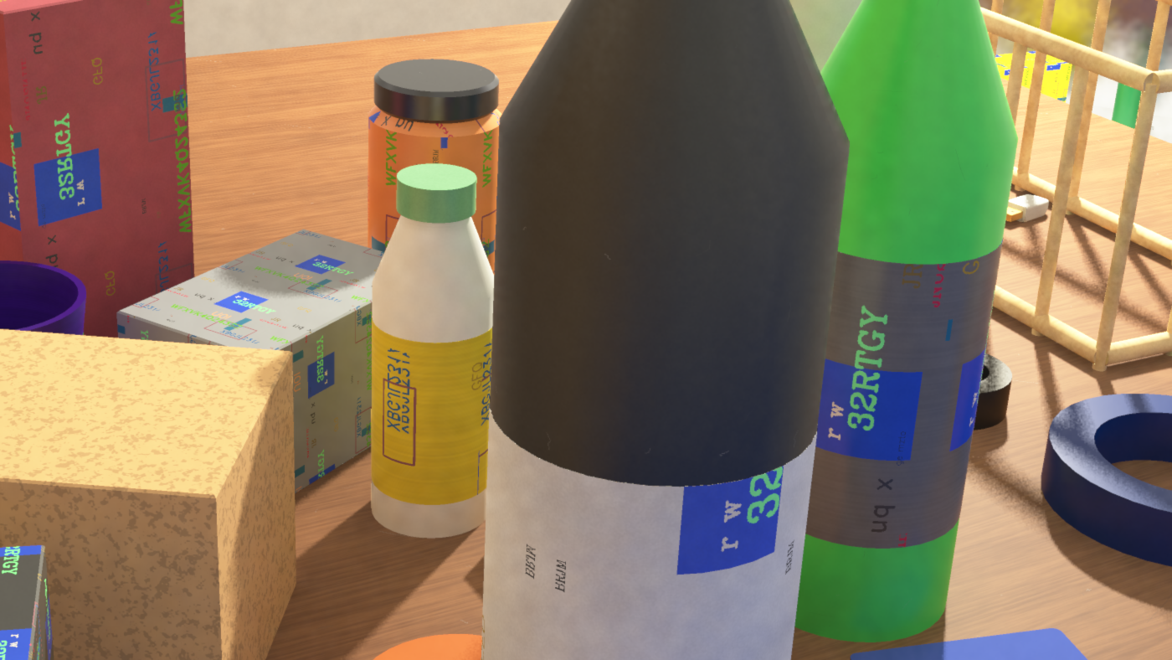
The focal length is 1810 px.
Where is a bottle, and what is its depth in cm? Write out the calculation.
Pixel: (432, 359)
Edge pixels: (425, 537), (437, 164)
Size in the image = √((437 - 425)² + (537 - 164)²) = 373 px
Actual size ≈ 14.8 cm
Distance from the camera = focal length × actual size / size in the image = 1810 × 14.8 / 373 = 71.8 cm
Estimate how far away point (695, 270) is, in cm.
42.3
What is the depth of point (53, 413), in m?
0.59
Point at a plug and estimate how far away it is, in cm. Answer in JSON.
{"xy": [1026, 208], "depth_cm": 108.3}
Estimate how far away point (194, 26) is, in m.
3.78
